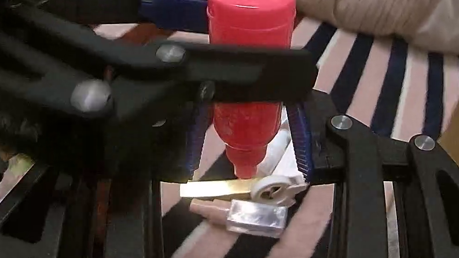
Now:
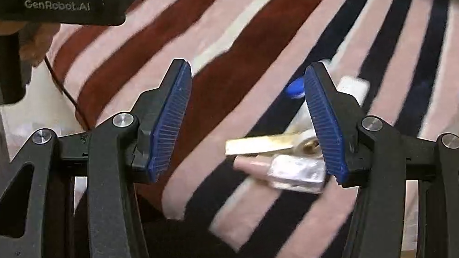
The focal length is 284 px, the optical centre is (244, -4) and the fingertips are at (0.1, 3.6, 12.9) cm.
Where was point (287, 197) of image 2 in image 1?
[246, 241]
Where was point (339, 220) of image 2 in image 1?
out of view
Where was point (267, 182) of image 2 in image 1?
[225, 226]
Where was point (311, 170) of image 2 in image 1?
[271, 216]
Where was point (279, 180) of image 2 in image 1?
[237, 224]
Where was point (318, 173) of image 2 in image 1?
[278, 220]
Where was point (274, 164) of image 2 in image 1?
[232, 209]
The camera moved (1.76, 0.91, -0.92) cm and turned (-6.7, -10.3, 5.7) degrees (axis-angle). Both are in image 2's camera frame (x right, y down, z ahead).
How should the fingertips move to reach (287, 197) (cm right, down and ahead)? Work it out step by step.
Same point in image 1: (246, 241)
Lens distortion: too large to triangulate
Estimated depth ≈ 21.8 cm
Right of the camera ≈ 4.1 cm
Down from the camera ≈ 19.2 cm
From the fingertips = (right, down, depth) - fingertips = (4.1, 19.2, 21.8) - (0.1, 3.6, 12.9) = (4.0, 15.6, 8.9) cm
Between the fingers? no
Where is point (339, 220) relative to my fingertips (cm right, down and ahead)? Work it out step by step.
Same point in image 1: out of view, so can't triangulate
Estimated depth ≈ 18.7 cm
Right of the camera ≈ 8.6 cm
Down from the camera ≈ 20.4 cm
From the fingertips = (right, down, depth) - fingertips = (8.6, 20.4, 18.7) - (0.1, 3.6, 12.9) = (8.5, 16.8, 5.8) cm
Between the fingers? no
